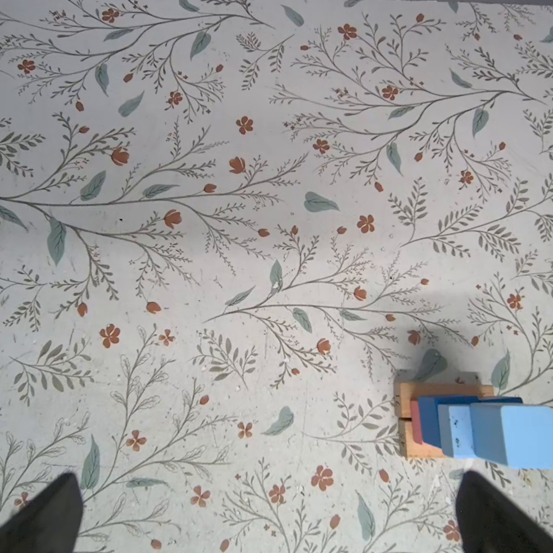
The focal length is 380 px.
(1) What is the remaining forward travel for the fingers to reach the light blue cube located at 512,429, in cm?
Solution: The light blue cube located at 512,429: 8.7cm.
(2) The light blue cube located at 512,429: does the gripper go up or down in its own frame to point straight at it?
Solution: You'd move down.
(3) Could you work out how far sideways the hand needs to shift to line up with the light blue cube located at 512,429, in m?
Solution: Close to 0.135m to the right.
